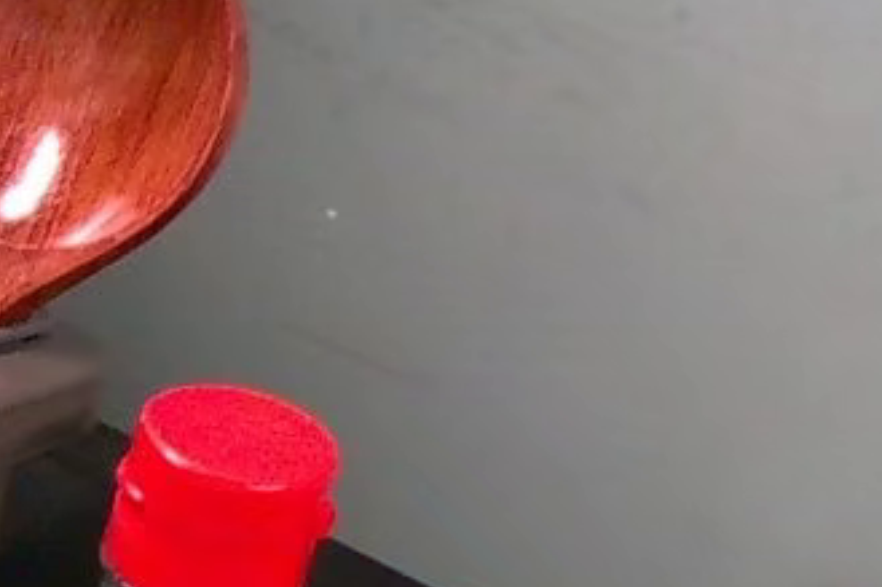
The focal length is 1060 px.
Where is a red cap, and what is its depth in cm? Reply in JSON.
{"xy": [226, 507], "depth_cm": 13.6}
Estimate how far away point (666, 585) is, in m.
0.726
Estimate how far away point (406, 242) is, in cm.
71.0
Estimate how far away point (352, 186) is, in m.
0.710
